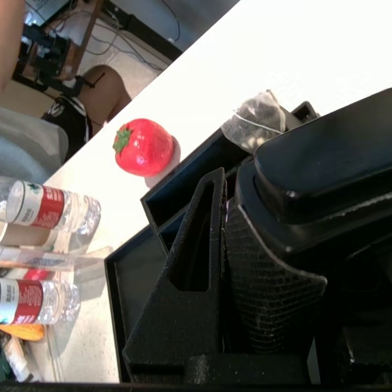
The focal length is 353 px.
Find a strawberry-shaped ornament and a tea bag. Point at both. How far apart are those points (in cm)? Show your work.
Strawberry-shaped ornament: pixel (145, 147), depth ≈ 44.4 cm
Tea bag: pixel (258, 118), depth ≈ 26.7 cm
Difference in the image plane ≈ 13.0 cm
Depth difference = 44.4 - 26.7 = 17.7 cm
Distance = sqrt(difference in the image plane^2 + depth difference^2) = sqrt(13.0^2 + 17.7^2) = 22.0 cm
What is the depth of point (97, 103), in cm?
128.4
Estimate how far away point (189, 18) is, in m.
1.762
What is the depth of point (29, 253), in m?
0.445
